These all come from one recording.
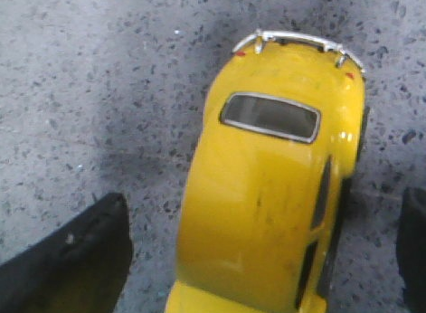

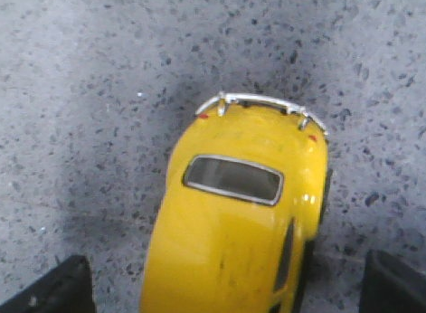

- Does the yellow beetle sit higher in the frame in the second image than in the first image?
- No.
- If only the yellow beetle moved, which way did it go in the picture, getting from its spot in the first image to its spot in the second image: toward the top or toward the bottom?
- Toward the bottom.
